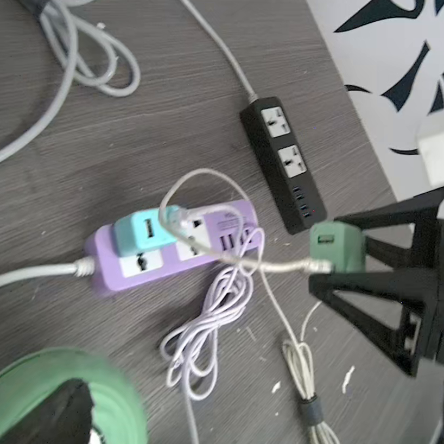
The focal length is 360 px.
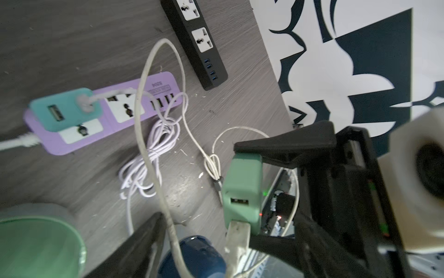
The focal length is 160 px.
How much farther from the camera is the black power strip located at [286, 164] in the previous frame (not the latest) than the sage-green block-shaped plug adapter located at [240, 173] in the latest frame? 33.9 centimeters
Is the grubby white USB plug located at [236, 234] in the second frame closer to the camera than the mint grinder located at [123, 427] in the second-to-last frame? yep
